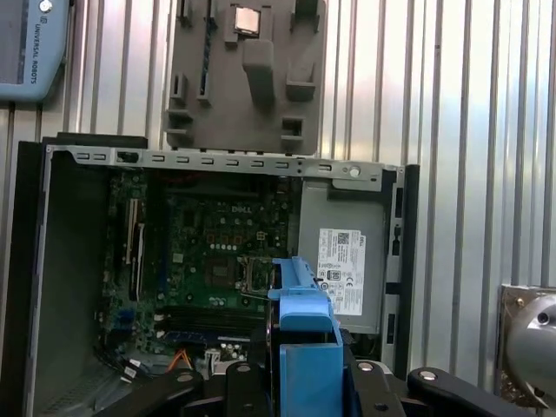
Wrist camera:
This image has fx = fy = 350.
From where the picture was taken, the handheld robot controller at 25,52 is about 45.4 cm away.
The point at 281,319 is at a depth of 12.2 cm.
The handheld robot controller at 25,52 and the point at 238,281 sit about 41.6 cm from each other.
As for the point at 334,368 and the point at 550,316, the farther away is the point at 550,316.
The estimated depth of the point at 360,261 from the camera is 31.4 cm.
